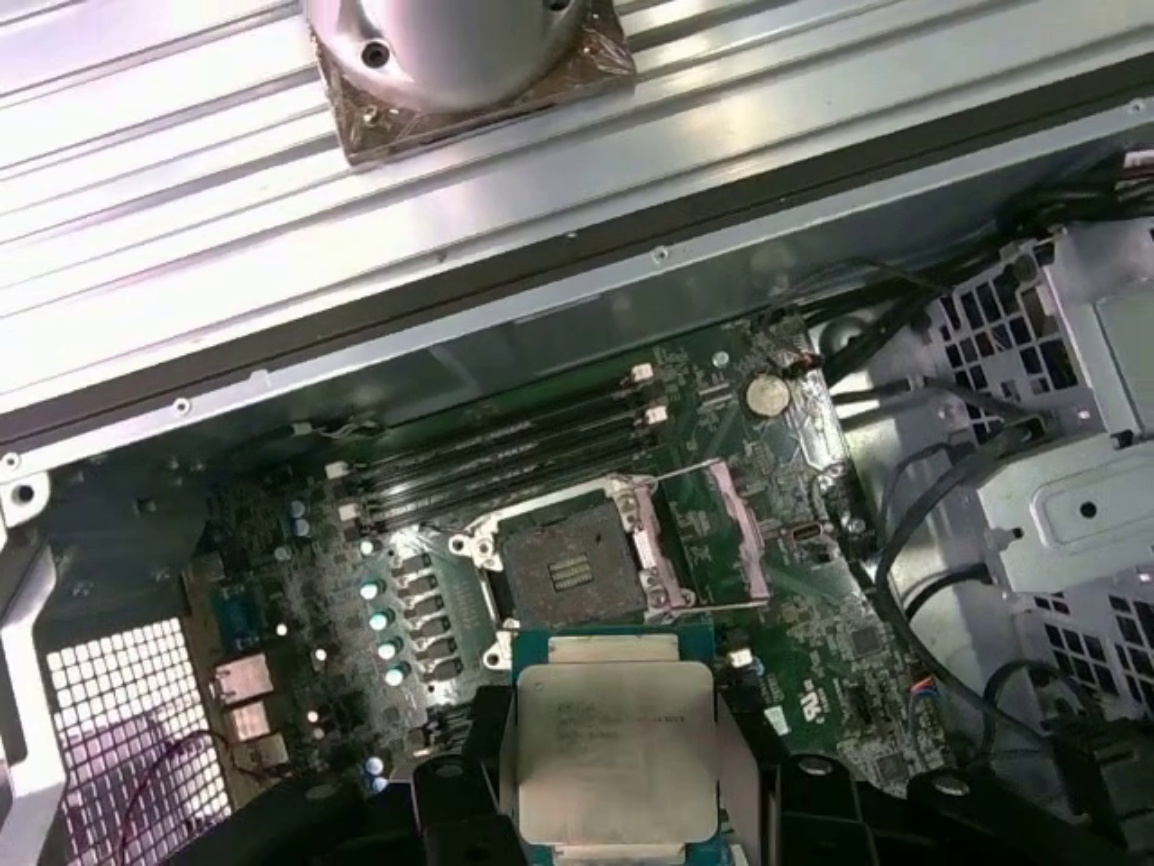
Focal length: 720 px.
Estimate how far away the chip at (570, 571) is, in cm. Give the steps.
Actual size ≈ 5.8 cm
Opposite edges: (511, 589), (632, 554)
Apparent size = √((632 - 511)² + (589 - 554)²) = 126 px
Distance from the camera = focal length · actual size / apparent size = 720 · 5.8 / 126 = 33.1 cm
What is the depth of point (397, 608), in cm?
33.7
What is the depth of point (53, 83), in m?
0.381
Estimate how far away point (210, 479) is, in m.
0.308
